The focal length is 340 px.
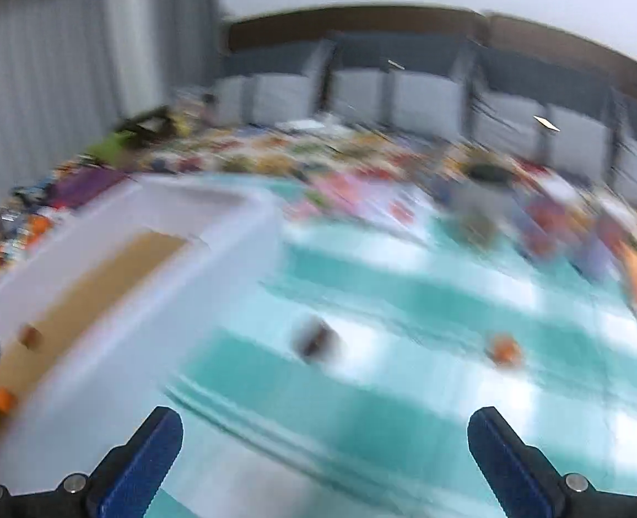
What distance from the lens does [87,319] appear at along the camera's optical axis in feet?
1.256

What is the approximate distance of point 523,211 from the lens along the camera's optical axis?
430 millimetres

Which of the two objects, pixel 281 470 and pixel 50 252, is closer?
pixel 281 470

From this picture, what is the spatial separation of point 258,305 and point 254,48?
162.1 centimetres

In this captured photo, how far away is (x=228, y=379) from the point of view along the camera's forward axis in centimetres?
30.7

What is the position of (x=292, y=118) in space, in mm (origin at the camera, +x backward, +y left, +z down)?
(-1381, 110, -614)

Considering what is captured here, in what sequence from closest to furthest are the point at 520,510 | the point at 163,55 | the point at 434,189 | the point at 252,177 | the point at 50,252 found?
the point at 520,510, the point at 50,252, the point at 252,177, the point at 434,189, the point at 163,55

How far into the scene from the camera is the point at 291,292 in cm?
40.7

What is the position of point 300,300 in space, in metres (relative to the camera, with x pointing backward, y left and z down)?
(-0.396, 0.021, 0.048)

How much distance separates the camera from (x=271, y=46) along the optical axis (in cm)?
145.1

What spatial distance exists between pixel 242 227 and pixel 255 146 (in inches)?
36.94

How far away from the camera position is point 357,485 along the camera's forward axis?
21.6cm

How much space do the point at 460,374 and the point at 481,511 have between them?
136mm

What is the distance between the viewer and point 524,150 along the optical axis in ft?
3.340

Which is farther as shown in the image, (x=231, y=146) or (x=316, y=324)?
(x=231, y=146)

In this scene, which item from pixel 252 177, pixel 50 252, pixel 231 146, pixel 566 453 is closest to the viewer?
pixel 566 453

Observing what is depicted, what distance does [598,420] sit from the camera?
0.733 ft

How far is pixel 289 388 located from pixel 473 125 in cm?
120.0

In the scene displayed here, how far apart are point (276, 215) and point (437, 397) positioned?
0.875 ft

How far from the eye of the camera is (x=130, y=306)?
25.5 centimetres

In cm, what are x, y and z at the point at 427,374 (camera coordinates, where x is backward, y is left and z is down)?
(-29.7, -10.4, 10.7)

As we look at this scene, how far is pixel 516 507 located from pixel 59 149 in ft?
10.940

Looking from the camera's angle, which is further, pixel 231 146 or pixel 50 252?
pixel 231 146
